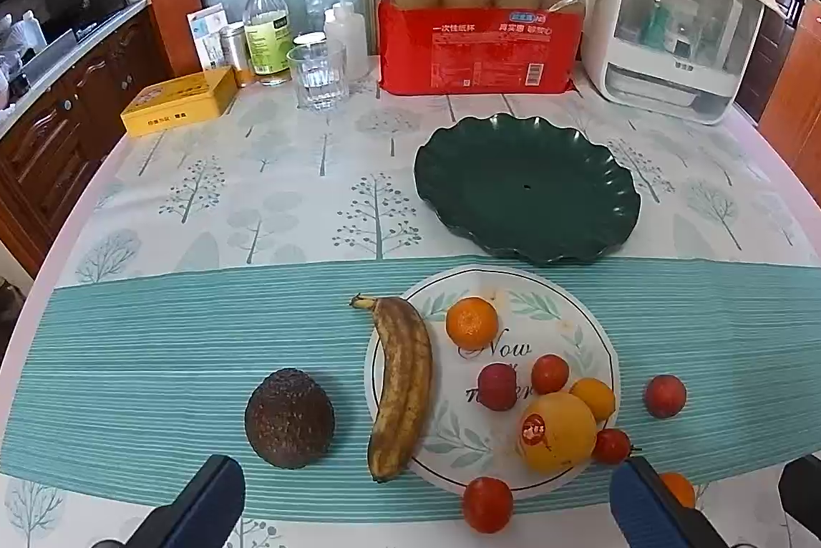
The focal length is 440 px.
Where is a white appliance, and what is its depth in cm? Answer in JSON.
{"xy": [673, 26], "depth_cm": 44.8}
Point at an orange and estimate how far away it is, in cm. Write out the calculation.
Pixel: (469, 324)
Opposite edges: (472, 296), (472, 349)
Apparent span = 349 - 296 = 53 px
Physical span ≈ 4.0 cm
Depth = focal length * physical span / apparent span = 440 * 4.0 / 53 = 33.2 cm
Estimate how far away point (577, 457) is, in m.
0.266
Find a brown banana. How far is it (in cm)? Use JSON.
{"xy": [402, 333], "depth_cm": 31.9}
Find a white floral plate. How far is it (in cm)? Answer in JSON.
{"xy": [466, 440], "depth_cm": 31.0}
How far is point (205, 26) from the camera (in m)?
0.549
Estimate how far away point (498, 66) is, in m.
0.529
